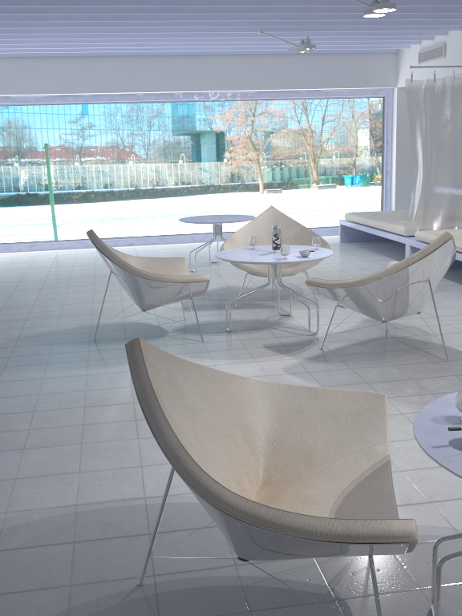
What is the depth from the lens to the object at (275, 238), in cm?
498.6
